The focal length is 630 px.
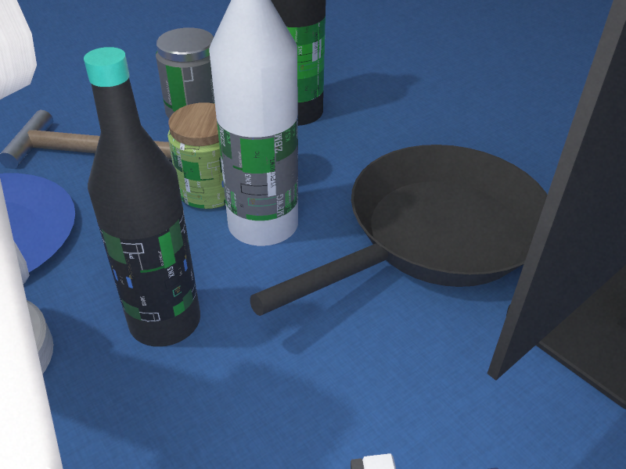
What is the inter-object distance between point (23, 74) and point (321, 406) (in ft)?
1.266

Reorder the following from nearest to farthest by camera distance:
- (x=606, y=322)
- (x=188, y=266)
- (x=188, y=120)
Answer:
(x=188, y=266) < (x=606, y=322) < (x=188, y=120)

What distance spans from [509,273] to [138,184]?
434 mm

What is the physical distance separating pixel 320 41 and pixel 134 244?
466 millimetres

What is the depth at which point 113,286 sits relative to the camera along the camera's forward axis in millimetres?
703

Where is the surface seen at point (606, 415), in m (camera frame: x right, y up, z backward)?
(0.275, -0.170, -0.590)

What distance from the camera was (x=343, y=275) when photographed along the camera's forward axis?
655mm

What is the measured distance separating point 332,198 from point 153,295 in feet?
1.011

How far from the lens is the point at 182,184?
782 millimetres

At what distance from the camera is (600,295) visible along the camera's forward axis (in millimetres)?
688

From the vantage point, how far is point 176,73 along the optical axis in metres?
0.881

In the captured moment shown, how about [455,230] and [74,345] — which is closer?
[74,345]

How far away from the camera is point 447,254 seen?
74.2cm

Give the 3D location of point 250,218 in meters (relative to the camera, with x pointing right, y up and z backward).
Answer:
(-0.073, 0.019, -0.727)

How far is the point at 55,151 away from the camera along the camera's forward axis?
89.4cm

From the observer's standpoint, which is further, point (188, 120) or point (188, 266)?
point (188, 120)

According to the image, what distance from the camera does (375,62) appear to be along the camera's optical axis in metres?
1.103

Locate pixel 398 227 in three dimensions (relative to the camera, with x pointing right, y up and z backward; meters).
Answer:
(0.106, 0.008, -0.776)

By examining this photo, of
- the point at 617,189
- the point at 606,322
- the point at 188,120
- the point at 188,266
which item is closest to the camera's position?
the point at 617,189

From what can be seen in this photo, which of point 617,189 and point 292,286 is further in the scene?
point 292,286

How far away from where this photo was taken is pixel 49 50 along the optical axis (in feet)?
3.678

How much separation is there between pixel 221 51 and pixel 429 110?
1.537ft

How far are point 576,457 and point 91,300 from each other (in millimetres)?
509
